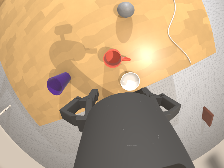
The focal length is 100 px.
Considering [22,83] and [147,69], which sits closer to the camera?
[147,69]

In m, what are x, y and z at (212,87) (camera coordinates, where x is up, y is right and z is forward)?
(-0.059, 1.664, 1.132)

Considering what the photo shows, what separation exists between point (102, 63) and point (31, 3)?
53.8 centimetres

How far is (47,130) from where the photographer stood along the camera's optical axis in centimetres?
155.4

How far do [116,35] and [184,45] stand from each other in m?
0.328

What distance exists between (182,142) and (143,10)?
2507mm

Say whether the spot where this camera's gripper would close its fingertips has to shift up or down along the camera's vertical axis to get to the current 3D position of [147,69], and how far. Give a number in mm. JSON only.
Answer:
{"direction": "up", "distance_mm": 76}

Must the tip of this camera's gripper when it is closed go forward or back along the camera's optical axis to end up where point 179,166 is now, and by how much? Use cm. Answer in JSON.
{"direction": "back", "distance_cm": 12.7}

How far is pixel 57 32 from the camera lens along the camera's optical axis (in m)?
0.385

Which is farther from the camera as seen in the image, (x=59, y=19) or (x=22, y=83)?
(x=22, y=83)

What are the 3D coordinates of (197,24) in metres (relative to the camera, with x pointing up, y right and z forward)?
(0.304, 0.440, 0.335)

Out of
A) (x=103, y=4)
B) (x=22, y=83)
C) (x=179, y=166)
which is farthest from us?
(x=22, y=83)

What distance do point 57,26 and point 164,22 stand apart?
483mm

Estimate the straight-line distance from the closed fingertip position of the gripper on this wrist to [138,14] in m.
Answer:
0.374

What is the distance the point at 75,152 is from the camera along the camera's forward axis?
5.859 feet

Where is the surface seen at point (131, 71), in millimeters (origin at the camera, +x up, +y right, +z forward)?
(54, 86, 448)

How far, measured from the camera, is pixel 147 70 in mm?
442

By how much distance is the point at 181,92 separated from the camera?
117.6cm

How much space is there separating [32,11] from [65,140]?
199.6 centimetres

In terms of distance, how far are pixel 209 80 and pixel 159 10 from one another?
1.528 metres

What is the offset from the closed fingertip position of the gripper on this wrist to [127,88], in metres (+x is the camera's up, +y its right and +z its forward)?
(-0.011, 0.057, 0.312)

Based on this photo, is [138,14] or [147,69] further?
[147,69]

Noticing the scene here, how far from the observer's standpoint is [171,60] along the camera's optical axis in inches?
16.49

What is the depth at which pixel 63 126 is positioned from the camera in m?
1.475

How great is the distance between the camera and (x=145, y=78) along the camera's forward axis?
0.458 metres

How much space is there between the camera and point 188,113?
1.313 meters

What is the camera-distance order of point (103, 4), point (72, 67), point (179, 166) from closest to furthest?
point (179, 166), point (103, 4), point (72, 67)
